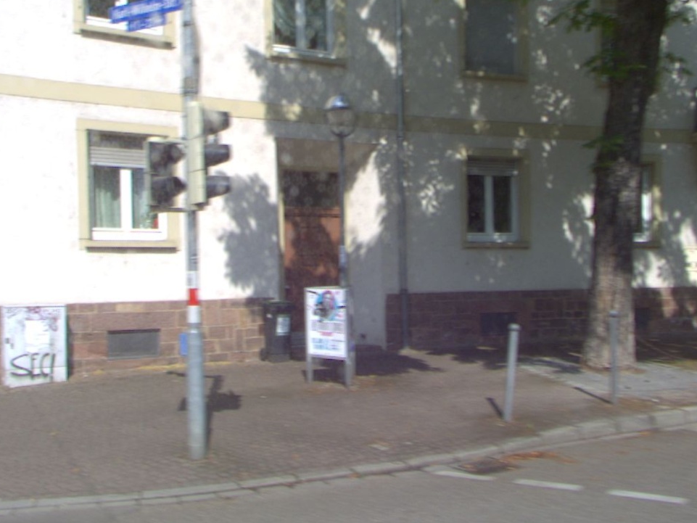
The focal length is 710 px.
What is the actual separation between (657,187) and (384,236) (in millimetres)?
6066

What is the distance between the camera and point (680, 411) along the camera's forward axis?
7.88 meters

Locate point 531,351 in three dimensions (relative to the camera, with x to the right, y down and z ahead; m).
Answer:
(3.10, 1.49, 12.38)

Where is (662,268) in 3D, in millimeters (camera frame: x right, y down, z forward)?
(6254, 163, 14831)

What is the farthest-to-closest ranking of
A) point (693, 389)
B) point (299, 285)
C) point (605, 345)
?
point (299, 285), point (605, 345), point (693, 389)

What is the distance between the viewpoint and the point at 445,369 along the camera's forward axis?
34.0ft

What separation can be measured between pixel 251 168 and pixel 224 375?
133 inches

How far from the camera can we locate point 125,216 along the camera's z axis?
1056 centimetres

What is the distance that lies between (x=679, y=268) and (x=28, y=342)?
40.6 ft

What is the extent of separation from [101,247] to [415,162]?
226 inches

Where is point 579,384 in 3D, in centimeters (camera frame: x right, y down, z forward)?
(291, 152, 925)

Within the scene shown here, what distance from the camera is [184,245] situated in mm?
10865

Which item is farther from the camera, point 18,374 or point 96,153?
point 96,153

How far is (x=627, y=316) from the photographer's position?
10168 mm

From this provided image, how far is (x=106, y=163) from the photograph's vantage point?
10.6 metres

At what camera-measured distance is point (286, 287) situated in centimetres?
1251

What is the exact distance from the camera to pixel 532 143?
13.9 metres

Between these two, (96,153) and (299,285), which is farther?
(299,285)

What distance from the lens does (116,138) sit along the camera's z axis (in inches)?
413

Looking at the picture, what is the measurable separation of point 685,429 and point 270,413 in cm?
431

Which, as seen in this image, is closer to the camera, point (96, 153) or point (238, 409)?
point (238, 409)

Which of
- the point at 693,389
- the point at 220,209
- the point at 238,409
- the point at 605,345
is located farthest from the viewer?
the point at 220,209

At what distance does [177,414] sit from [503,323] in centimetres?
766
